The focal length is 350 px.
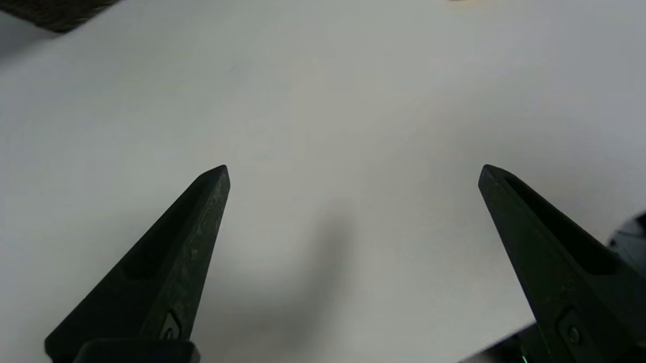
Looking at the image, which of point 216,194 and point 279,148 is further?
point 279,148

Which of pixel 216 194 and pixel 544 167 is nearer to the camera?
pixel 216 194

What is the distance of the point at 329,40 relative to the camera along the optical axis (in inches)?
10.89

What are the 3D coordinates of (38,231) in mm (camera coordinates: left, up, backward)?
(229, -40, -275)

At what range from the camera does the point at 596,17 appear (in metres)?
0.248

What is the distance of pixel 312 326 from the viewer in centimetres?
23.1

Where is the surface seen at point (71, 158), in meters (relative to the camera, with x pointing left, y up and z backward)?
(0.209, 0.019, -0.284)

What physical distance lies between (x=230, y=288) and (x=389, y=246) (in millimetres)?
115

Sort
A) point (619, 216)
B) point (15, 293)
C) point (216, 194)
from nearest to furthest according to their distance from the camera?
point (216, 194)
point (619, 216)
point (15, 293)

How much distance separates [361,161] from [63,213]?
0.242m

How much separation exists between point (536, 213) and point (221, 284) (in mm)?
211

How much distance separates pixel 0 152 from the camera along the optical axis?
29.5 cm

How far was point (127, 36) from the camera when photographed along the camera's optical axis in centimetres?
30.3

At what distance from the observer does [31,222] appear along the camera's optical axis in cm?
27.7

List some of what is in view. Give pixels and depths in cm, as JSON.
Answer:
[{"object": "basket", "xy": [52, 8], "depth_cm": 27.9}]

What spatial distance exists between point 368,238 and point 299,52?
0.157 meters

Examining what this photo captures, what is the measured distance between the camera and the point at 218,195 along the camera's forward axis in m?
0.109

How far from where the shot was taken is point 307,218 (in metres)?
0.247
